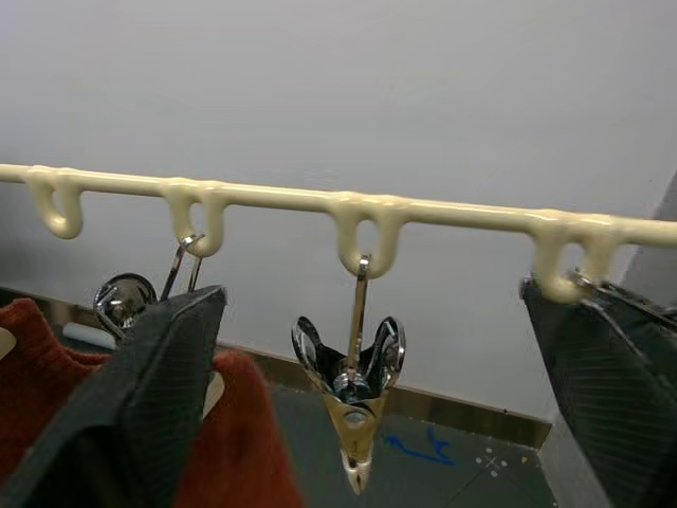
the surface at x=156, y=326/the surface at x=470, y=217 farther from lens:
the surface at x=470, y=217
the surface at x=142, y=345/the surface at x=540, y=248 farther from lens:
the surface at x=540, y=248
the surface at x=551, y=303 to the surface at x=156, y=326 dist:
8.0 cm
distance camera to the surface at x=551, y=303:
8.8 cm
